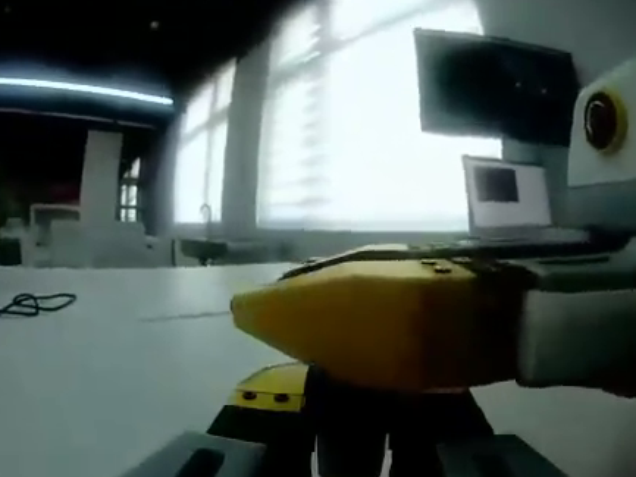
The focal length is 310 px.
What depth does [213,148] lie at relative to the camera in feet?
9.43

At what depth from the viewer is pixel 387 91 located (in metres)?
1.43

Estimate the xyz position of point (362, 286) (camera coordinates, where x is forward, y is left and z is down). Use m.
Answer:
(0.064, -0.009, 0.010)

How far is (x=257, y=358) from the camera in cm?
35.5

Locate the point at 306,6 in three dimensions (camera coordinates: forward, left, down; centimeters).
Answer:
(190.1, 12.2, -176.5)

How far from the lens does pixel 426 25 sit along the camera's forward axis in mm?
1225

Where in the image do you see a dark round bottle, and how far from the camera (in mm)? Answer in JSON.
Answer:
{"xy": [350, 454], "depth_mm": 92}

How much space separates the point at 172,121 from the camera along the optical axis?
12.872ft

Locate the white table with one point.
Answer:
(34, 402)

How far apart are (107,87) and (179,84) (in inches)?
36.32

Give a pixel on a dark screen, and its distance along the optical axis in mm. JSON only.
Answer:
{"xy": [494, 87], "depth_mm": 778}

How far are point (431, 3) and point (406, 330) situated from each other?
1751mm

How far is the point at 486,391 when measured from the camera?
9.57 inches

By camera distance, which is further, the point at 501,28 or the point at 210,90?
the point at 210,90

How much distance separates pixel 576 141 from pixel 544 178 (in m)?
1.04

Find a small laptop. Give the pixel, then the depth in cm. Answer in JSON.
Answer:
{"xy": [504, 194], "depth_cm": 85.8}

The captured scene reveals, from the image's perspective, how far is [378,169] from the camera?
1.49 m

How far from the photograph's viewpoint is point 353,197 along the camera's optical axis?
1.61 meters

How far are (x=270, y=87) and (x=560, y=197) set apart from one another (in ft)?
6.81

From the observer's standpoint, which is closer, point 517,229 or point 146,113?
point 517,229
